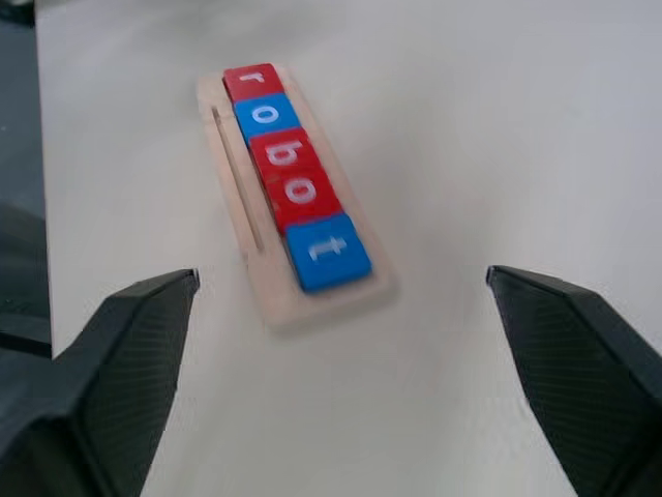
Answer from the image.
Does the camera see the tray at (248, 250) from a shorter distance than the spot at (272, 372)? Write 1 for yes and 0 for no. 0
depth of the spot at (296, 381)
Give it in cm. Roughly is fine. Roughly 16 centimetres from the viewpoint.
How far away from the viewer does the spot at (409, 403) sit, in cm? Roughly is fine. Maybe 16 centimetres.
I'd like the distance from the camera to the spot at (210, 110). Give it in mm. Depth: 266 millimetres.
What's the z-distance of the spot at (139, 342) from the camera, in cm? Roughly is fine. About 7 centimetres from the camera.
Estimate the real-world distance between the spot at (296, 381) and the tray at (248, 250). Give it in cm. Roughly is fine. They're about 7 centimetres apart.
